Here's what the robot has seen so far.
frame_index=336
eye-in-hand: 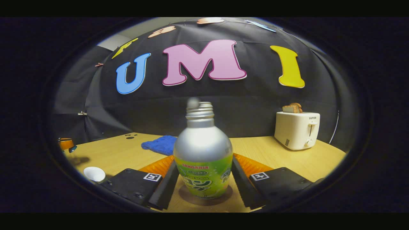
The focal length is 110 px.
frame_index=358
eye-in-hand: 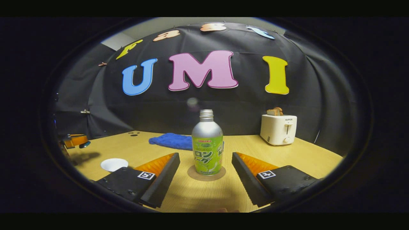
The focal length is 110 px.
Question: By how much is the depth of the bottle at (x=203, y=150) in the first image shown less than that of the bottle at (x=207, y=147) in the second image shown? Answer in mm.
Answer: 102

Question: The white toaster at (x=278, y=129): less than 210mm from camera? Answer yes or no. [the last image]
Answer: no

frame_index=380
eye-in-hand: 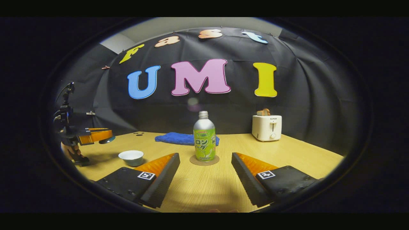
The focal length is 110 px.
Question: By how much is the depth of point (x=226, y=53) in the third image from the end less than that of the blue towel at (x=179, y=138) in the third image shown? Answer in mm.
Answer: 184

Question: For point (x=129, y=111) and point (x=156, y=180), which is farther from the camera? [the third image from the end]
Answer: point (x=129, y=111)

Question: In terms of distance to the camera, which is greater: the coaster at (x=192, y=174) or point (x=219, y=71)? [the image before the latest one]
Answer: point (x=219, y=71)

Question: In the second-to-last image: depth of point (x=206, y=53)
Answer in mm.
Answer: 448

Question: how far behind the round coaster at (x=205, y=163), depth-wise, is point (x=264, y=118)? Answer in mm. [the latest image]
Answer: 130

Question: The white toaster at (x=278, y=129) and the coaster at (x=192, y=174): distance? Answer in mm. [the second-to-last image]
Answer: 358

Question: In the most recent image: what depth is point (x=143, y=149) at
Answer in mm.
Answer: 390

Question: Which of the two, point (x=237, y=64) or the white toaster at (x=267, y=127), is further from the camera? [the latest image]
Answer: point (x=237, y=64)

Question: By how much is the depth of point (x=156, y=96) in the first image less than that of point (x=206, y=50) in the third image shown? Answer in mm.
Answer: 88

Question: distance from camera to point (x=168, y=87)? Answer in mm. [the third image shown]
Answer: 596

